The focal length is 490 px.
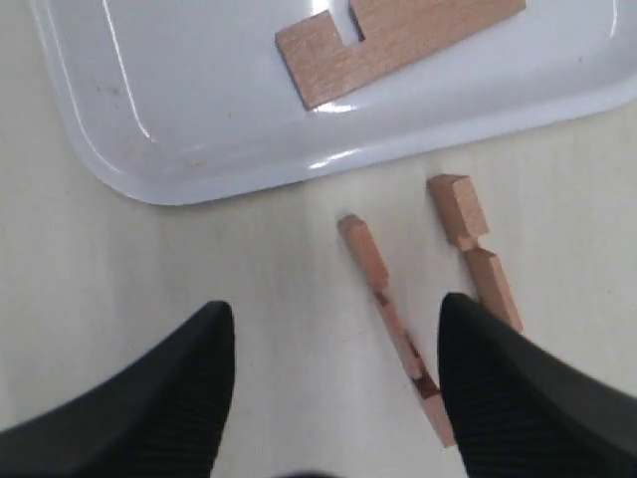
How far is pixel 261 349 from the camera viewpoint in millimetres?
167

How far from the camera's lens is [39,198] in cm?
15.5

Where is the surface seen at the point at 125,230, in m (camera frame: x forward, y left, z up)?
(0.159, 0.062, -0.004)

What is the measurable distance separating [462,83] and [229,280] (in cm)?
10.0

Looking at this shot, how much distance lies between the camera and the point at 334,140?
0.513 ft

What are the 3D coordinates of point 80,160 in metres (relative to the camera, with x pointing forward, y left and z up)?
(0.155, 0.074, 0.018)

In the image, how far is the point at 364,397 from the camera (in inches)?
6.79

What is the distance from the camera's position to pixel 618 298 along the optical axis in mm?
176

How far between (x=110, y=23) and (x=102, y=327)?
3.76 inches

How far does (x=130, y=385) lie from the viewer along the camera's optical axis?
0.077 metres

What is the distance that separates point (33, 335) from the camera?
160mm

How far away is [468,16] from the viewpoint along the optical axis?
0.505ft

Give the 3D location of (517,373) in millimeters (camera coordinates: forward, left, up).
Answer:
(80, -32, -25)

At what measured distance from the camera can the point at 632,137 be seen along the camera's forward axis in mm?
169

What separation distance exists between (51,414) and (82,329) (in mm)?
101

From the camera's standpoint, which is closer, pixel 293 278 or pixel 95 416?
pixel 95 416

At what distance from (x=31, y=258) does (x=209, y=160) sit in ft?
0.211

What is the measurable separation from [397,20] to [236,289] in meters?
0.100

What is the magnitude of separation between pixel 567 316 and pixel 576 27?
0.322 ft

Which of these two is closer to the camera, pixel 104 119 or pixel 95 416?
pixel 95 416
